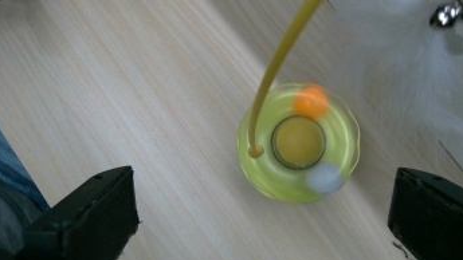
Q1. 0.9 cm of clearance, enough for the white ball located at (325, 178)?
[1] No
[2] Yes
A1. 1

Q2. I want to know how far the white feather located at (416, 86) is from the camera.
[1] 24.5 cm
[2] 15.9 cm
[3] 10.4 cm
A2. 1

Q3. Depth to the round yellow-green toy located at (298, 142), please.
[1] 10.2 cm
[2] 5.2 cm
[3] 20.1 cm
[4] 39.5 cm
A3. 3

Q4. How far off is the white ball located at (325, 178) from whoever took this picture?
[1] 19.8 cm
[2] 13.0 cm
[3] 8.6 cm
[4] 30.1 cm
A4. 1

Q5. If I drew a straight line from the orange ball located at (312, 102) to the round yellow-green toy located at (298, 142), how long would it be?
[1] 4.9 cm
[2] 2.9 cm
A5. 2

